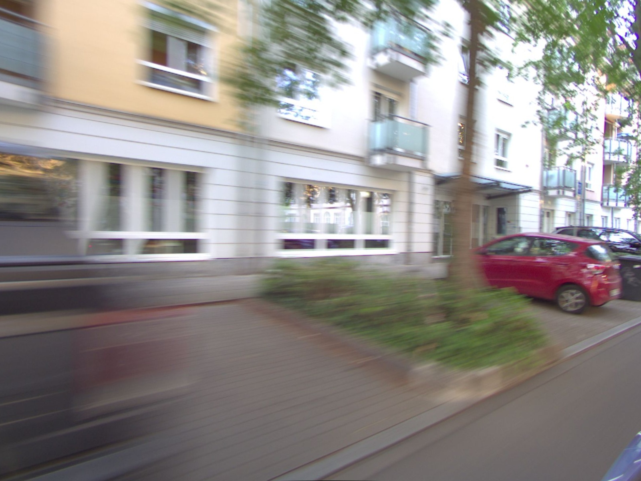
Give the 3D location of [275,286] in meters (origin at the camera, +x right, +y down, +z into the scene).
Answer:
(-0.76, 0.74, 6.66)

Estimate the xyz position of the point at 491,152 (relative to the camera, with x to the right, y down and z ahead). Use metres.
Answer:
(7.08, -3.50, 16.26)

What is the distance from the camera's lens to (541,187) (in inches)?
753

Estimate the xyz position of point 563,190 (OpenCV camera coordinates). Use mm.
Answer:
(11702, -2303, 18847)

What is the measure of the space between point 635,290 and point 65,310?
11629mm

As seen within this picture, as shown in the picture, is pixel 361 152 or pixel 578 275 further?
pixel 361 152

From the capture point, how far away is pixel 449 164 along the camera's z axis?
1445 centimetres

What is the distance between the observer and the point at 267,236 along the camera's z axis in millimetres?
9895

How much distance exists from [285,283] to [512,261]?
5161 mm

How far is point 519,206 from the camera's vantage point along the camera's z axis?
17.9 m

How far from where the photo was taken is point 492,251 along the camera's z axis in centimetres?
891

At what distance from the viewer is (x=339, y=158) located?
1120 centimetres

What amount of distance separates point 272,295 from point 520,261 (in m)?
5.39

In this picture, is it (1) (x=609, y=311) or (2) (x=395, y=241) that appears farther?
(2) (x=395, y=241)

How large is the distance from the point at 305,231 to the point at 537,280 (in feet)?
18.6

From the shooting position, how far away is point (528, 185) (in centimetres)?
1708

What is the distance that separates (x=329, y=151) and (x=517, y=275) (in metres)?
5.62

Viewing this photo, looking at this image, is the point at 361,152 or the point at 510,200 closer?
the point at 361,152

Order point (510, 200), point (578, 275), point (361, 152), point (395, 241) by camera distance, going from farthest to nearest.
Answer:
1. point (510, 200)
2. point (395, 241)
3. point (361, 152)
4. point (578, 275)

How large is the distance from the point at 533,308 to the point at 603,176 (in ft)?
73.4

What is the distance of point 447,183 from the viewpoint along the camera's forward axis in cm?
1594

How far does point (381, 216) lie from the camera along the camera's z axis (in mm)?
12712

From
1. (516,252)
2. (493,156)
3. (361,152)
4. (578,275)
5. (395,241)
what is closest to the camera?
(578,275)
